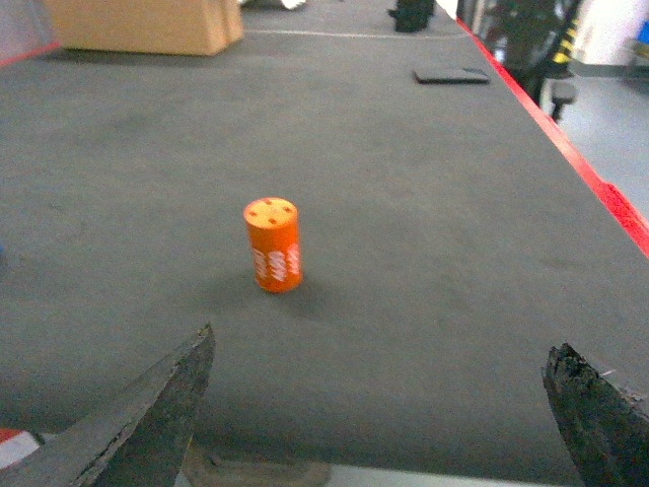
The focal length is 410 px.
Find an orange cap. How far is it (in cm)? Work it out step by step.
Position in the image: (271, 217)
Edges: (270, 197), (276, 292)
Size in the image = sqrt((276 - 270)^2 + (292 - 197)^2) = 95 px
Actual size: about 9.0 cm
Depth = focal length * actual size / size in the image = 410 * 9.0 / 95 = 38.8 cm
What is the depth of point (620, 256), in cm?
45.0
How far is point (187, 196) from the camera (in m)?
0.537
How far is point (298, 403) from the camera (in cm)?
31.7
